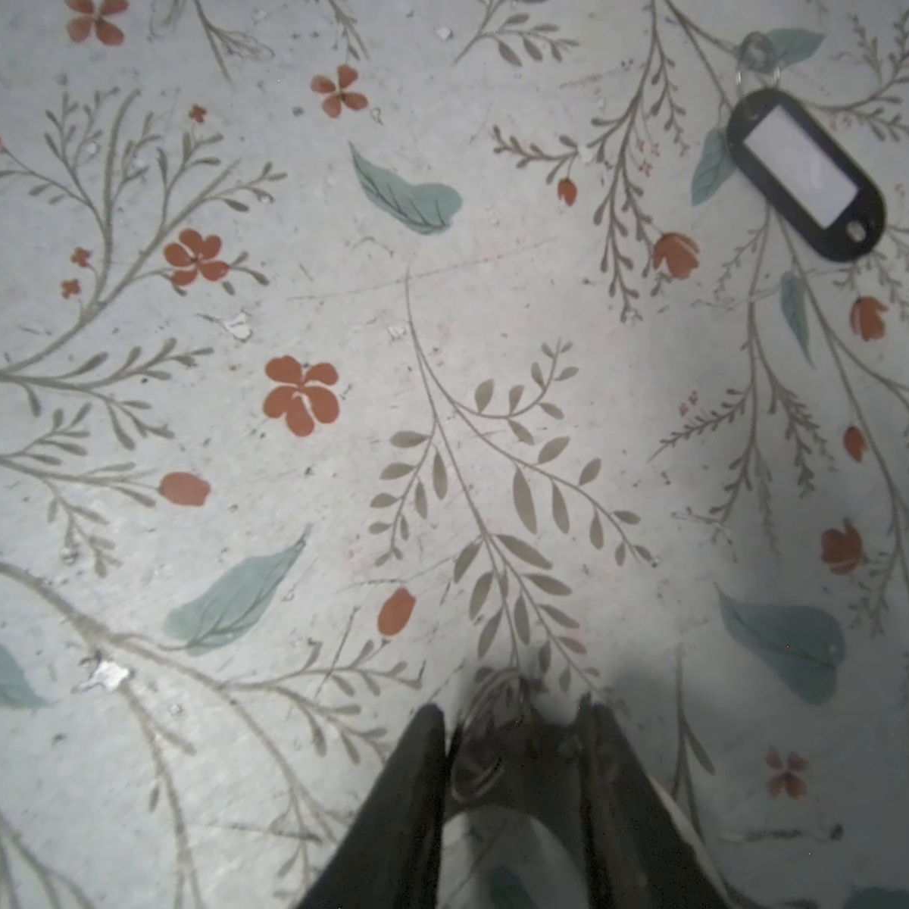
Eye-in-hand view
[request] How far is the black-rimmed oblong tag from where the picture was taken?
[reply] 5.1 inches
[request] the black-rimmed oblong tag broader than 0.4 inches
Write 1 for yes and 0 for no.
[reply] 1
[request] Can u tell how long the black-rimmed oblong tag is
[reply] 1.9 inches
